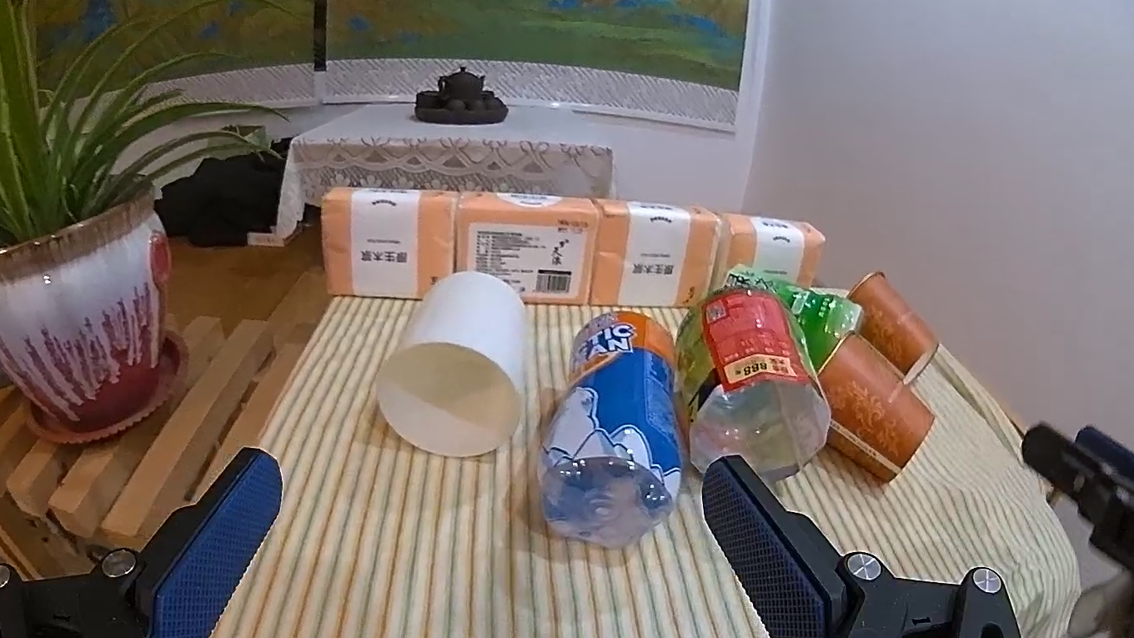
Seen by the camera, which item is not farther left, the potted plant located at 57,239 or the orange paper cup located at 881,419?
the orange paper cup
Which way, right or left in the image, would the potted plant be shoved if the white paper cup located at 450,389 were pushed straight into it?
left
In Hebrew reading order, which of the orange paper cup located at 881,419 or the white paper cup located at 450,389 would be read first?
the orange paper cup
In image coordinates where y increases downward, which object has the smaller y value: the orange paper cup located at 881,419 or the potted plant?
the potted plant
